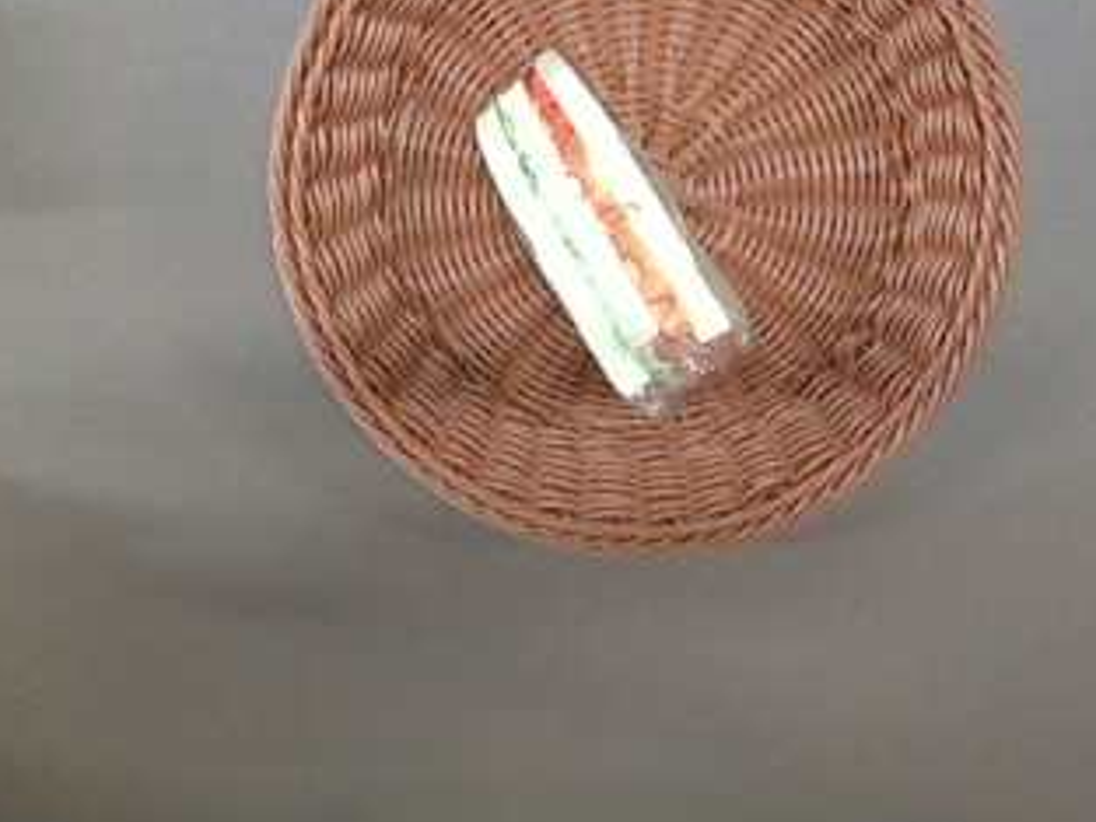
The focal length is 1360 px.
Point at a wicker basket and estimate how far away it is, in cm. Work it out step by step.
Position in the image: (856, 15)
Edge pixels: (271, 174), (1020, 174)
Apparent span = 1020 - 271 = 749 px
Real span ~ 29.2 cm
Depth = focal length * real span / apparent span = 1360 * 29.2 / 749 = 53.0 cm
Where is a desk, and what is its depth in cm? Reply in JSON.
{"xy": [509, 687], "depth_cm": 65.0}
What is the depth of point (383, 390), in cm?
56.3
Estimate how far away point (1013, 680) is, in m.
0.645
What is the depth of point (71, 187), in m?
0.589
